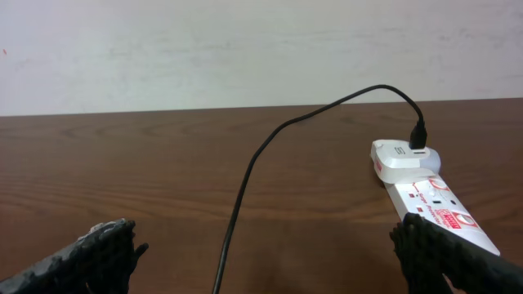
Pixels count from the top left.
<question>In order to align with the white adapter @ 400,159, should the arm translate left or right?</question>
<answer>right</answer>
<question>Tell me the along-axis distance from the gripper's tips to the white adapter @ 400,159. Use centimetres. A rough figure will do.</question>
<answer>around 21 cm</answer>
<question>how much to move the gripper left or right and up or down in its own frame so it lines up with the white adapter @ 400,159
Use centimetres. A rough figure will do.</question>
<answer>right: 17 cm and down: 7 cm</answer>
